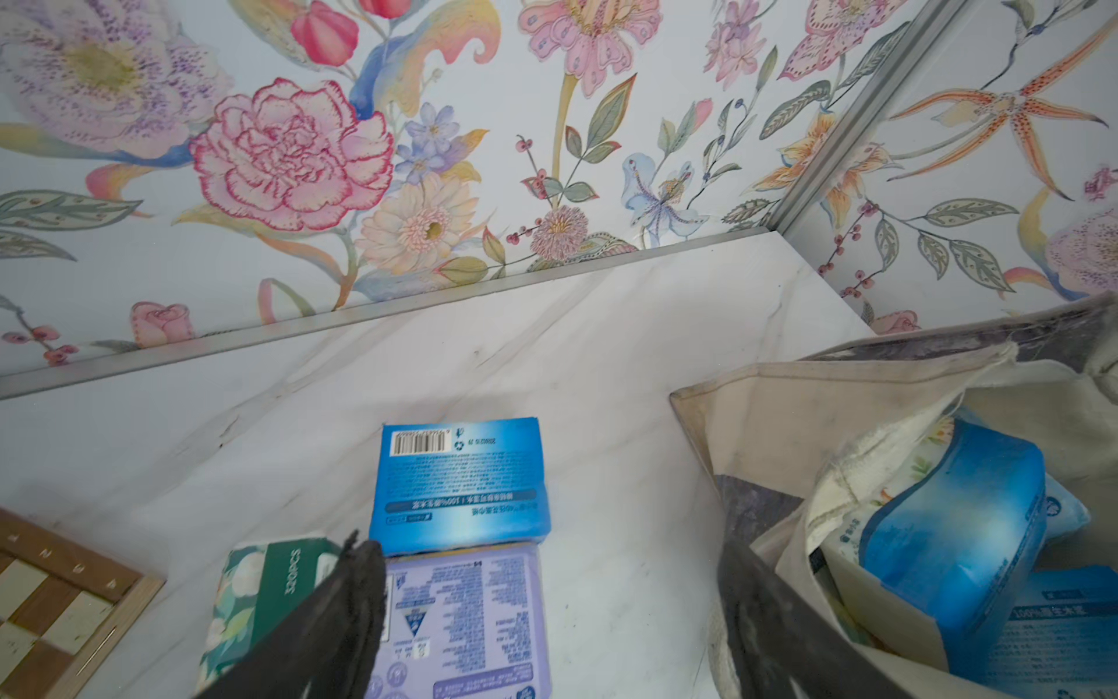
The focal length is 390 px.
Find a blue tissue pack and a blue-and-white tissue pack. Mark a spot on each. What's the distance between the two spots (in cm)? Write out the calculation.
Blue tissue pack: pixel (460, 474), depth ≈ 30.7 cm
Blue-and-white tissue pack: pixel (933, 551), depth ≈ 23.3 cm
Difference in the image plane ≈ 30.0 cm
Depth difference = 30.7 - 23.3 = 7.4 cm
Straight-line distance = √(difference in the image plane² + depth difference²) = √(30.0² + 7.4²) = 30.9 cm
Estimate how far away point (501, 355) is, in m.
0.459
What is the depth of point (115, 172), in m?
0.295
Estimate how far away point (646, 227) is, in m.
0.627
